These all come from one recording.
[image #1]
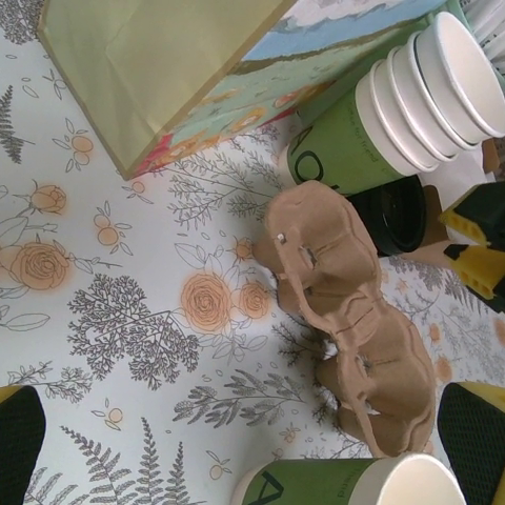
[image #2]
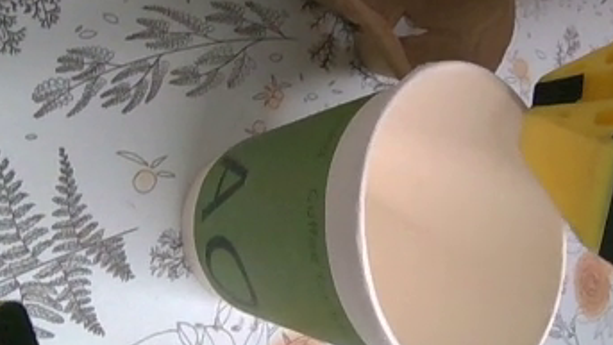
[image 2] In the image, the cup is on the right.
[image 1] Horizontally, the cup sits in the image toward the right.
